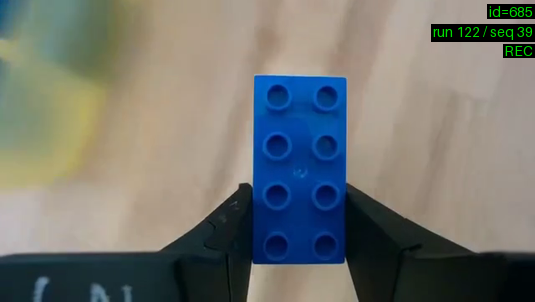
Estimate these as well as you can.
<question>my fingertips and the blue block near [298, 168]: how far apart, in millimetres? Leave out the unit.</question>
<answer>21</answer>
